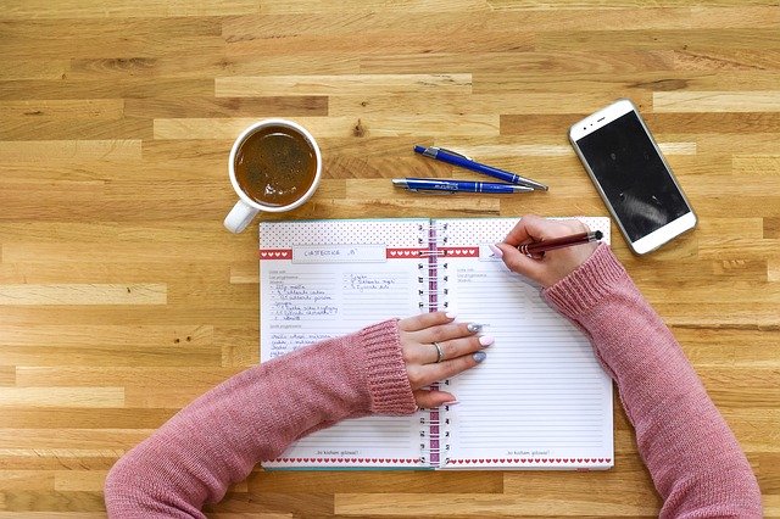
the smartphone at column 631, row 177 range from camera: 117.5 centimeters
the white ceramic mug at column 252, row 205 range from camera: 111.7 centimeters
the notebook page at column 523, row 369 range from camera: 118.5 centimeters
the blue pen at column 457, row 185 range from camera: 117.7 centimeters
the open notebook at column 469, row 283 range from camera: 118.7 centimeters
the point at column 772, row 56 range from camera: 117.9 centimeters
